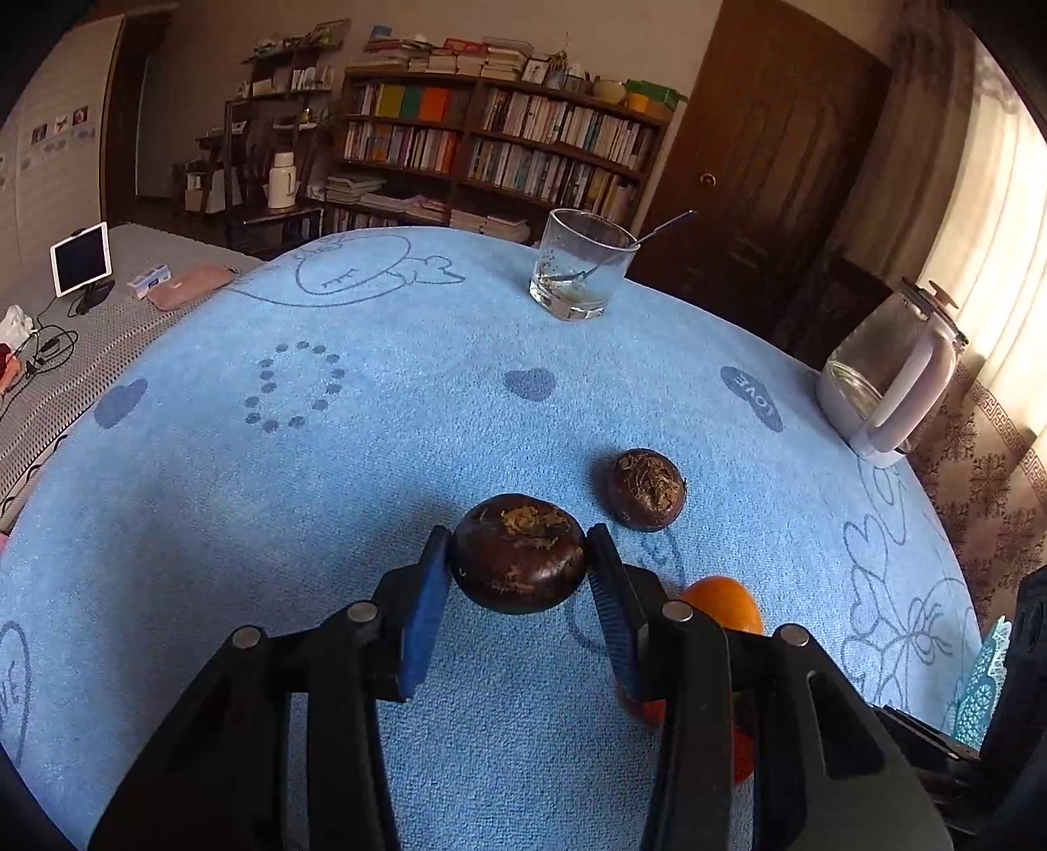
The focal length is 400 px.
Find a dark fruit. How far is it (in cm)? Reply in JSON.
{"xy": [517, 560], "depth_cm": 10.2}
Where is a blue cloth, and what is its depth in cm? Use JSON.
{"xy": [281, 453], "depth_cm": 14.9}
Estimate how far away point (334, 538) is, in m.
0.134
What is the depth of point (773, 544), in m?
0.192
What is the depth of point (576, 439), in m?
0.207
